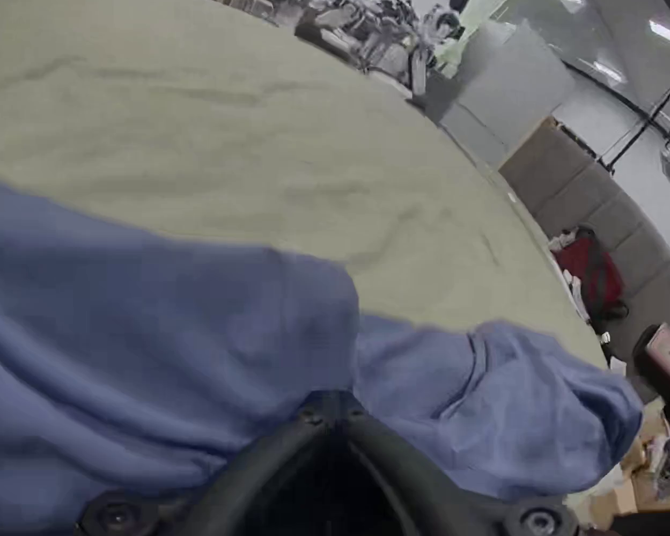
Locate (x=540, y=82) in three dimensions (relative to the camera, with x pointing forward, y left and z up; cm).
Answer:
(236.3, -218.3, 195.5)

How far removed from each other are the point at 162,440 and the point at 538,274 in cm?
64.2

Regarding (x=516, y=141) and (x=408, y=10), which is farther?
(x=516, y=141)

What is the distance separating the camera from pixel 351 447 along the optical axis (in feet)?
0.262

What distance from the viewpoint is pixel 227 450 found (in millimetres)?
94

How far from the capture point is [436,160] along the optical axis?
1.885ft

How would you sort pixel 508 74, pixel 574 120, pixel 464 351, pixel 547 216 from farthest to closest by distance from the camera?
pixel 574 120, pixel 508 74, pixel 547 216, pixel 464 351

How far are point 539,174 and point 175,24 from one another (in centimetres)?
128.0

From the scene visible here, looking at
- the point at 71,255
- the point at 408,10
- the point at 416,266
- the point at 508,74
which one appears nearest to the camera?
the point at 71,255

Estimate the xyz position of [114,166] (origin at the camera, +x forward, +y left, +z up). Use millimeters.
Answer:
(141, 128, 59)

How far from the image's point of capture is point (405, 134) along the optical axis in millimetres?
565

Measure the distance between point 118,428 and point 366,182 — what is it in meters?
0.289

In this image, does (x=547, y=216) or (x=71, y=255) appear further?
(x=547, y=216)

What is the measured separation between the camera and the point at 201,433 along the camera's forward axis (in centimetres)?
9.4

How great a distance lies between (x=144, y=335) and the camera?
0.328ft

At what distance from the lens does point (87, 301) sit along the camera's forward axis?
0.092 meters

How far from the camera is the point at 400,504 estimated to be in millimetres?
58

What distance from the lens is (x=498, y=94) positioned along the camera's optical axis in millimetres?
2563

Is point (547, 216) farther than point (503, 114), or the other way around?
point (503, 114)

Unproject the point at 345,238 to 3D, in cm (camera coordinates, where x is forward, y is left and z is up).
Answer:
(22.3, -0.8, 2.2)

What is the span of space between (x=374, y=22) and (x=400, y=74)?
2.363 feet

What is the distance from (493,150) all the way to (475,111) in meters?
0.542

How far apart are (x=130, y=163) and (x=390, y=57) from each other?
386.6 cm
